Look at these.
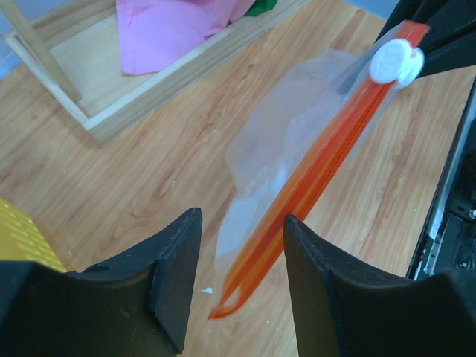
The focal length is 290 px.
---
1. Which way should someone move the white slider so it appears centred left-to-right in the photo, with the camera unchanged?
left
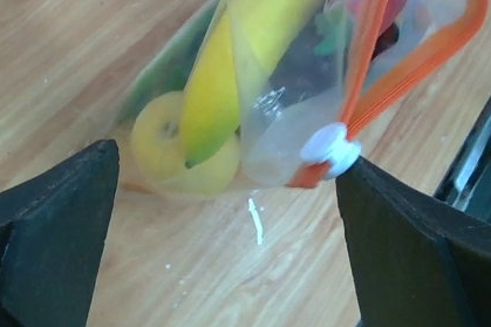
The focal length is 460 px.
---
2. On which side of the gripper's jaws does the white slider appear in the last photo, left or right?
right
